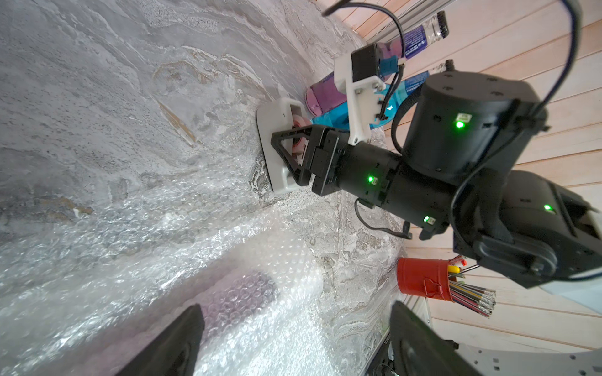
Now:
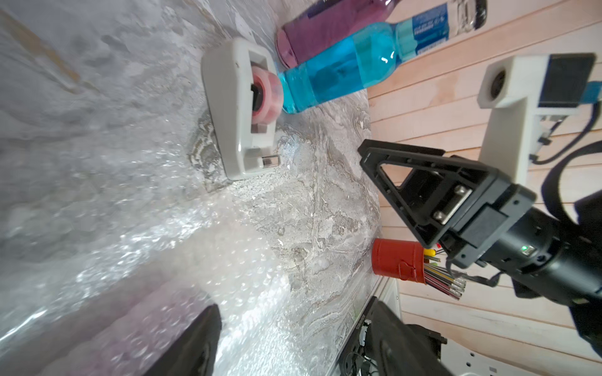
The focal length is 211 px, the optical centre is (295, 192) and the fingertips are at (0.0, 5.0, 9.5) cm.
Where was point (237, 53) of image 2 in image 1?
[283, 107]
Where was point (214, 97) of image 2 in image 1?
[266, 141]
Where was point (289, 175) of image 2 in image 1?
[318, 197]
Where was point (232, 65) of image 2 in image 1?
[281, 115]
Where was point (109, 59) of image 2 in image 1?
[209, 125]
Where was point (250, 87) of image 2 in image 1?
[291, 128]
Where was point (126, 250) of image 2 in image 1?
[220, 240]
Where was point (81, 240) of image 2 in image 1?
[195, 234]
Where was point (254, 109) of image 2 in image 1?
[294, 142]
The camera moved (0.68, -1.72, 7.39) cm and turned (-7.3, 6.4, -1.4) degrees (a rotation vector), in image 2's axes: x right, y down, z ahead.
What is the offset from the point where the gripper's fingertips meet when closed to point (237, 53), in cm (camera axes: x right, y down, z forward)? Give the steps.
In image 1: (283, 107)
Lens distortion: small
With the camera's turn undone = (283, 107) rotated by (7.3, -6.4, 1.4) degrees = (260, 72)
Shift in x = 260 − 237 = 23 px
Pixels from centre = 260 − 295 = -35 px
Depth = (focal length × move right − pixels from centre × move ahead) / shift = (211 × 0.68 − (-35) × 7.39) / 23 = (143.48 − (-258.65)) / 23 = 402.13 / 23 = 17.5 cm
Right of the camera ≈ -4.8 cm
Down from the camera ≈ -10.8 cm
From the fingertips = (right, down, depth) − fingertips = (-4.8, -10.8, 17.5) − (0.0, 5.0, 9.5) = (-4.8, -15.8, 8.0) cm
Would closing now pinch that exact spot? no
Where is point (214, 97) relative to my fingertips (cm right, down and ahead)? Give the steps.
In image 1: (266, 141)
Lens distortion: small
With the camera's turn undone = (266, 141) rotated by (7.3, -6.4, 1.4) degrees = (241, 109)
Shift in x = 241 − 214 = 27 px
Pixels from centre = 241 − 295 = -54 px
Depth = (focal length × move right − pixels from centre × move ahead) / shift = (211 × 0.68 − (-54) × 7.39) / 27 = (143.48 − (-399.06)) / 27 = 542.54 / 27 = 20.1 cm
Right of the camera ≈ -7.7 cm
Down from the camera ≈ -8.5 cm
From the fingertips = (right, down, depth) − fingertips = (-7.7, -8.5, 20.1) − (0.0, 5.0, 9.5) = (-7.7, -13.5, 10.6) cm
Would closing now pinch that exact spot? no
